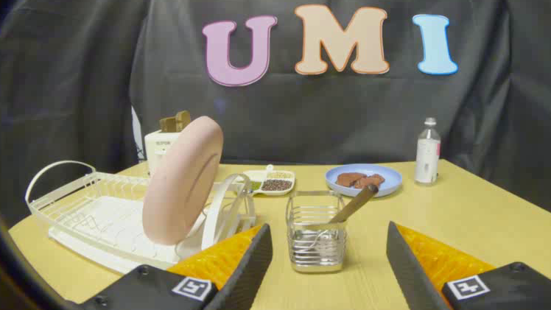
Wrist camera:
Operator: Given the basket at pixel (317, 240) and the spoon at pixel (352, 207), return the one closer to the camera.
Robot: spoon
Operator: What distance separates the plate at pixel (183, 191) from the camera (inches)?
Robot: 9.0
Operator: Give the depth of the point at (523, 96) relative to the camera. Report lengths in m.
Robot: 0.600
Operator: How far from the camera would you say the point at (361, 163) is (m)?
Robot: 0.893
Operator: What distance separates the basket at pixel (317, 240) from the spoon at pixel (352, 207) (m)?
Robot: 0.077
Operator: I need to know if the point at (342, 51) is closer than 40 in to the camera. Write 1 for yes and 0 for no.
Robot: 1
